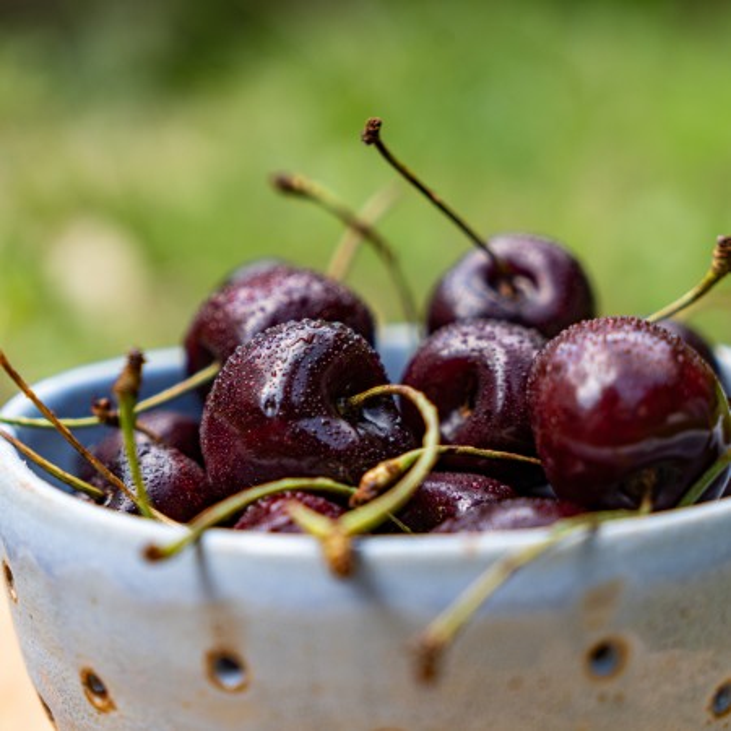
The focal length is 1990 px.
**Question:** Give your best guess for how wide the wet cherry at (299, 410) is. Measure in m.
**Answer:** ~0.025m

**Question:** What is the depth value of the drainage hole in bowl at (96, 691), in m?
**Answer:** ~0.251m

